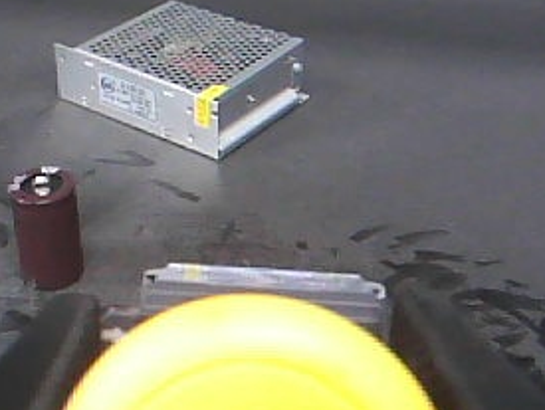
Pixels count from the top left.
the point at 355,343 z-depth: 10 centimetres.
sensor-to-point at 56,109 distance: 61 centimetres.
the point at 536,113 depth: 62 centimetres.
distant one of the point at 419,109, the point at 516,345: The point at 419,109.
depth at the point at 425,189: 54 centimetres.
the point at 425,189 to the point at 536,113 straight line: 12 centimetres.
